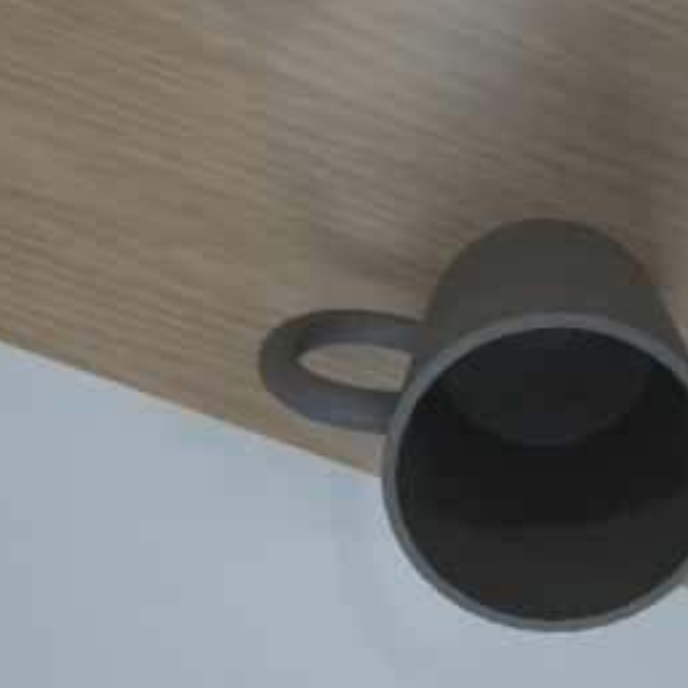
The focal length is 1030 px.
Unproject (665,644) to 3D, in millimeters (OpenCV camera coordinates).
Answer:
(109, 102, 334)

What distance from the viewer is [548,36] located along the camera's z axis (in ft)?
0.933

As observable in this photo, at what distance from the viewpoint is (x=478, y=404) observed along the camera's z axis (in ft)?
1.034

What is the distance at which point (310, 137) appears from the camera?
0.304 meters

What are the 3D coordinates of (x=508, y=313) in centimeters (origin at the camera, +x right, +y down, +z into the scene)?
(3.3, -0.6, 20.7)

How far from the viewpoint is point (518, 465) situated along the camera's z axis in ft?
0.986

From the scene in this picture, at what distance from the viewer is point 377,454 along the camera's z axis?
0.330m

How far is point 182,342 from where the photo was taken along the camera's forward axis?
1.079 feet

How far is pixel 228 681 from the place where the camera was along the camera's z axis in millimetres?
365

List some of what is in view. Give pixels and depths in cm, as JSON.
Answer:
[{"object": "mug", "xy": [532, 430], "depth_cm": 31.5}]

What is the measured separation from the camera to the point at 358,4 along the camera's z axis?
11.44 inches
